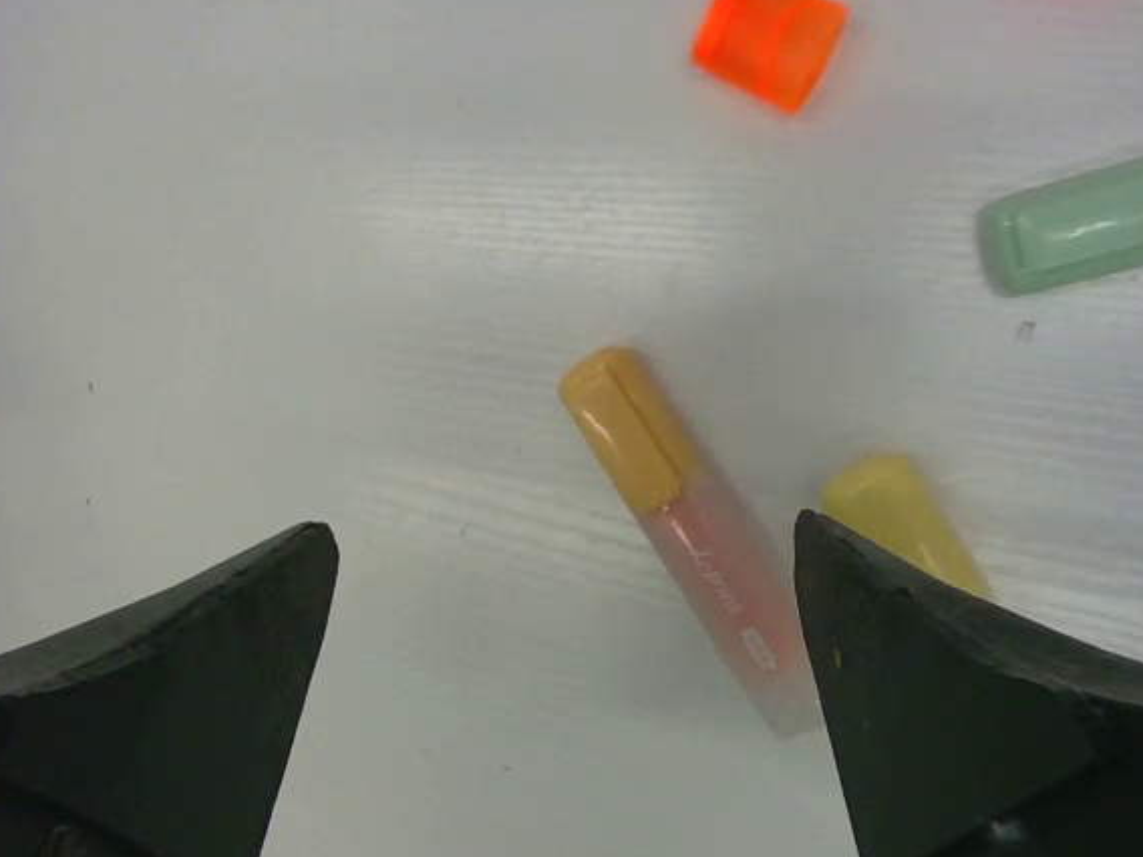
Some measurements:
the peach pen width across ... 1.1 in
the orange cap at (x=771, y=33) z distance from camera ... 7.5 in
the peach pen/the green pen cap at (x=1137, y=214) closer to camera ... the green pen cap
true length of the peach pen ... 4.6 in
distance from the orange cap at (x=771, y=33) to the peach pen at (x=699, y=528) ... 4.9 in
